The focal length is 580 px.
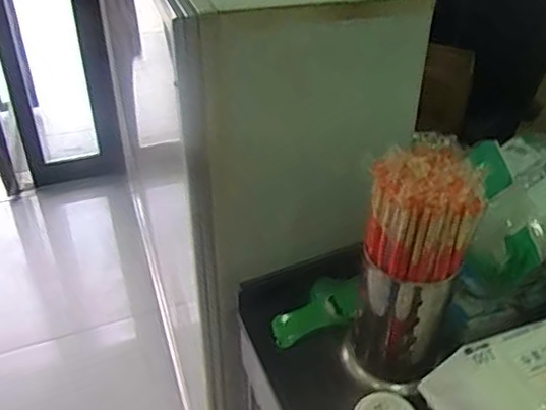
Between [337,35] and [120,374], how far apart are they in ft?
4.964

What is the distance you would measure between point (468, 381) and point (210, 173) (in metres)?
0.402

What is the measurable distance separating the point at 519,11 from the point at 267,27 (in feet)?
4.458

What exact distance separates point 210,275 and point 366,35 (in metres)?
0.439

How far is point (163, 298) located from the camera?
191.3cm

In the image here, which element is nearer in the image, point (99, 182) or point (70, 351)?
point (70, 351)

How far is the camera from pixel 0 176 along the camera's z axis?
241.6cm

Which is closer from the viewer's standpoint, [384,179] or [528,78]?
[384,179]

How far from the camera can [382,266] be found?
21.04 inches

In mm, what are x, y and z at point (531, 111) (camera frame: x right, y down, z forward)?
(793, -286, 1693)

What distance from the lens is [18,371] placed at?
6.044ft

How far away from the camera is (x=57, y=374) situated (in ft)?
6.082

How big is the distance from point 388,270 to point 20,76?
8.245 feet

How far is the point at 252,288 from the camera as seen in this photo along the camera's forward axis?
2.327 ft

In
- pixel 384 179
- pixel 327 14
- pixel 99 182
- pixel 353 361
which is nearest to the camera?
pixel 384 179

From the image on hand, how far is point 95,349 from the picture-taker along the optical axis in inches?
72.76

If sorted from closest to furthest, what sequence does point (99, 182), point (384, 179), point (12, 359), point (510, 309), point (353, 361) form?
point (384, 179) < point (353, 361) < point (510, 309) < point (12, 359) < point (99, 182)

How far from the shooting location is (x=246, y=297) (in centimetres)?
70.7

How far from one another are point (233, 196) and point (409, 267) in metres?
0.341

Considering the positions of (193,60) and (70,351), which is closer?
(193,60)

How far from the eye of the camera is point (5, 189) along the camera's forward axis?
2.370 m

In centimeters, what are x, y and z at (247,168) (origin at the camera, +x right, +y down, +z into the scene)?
(-3.3, -4.9, 77.1)

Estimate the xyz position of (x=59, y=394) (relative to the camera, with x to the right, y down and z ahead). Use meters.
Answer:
(-0.636, 0.564, 1.850)
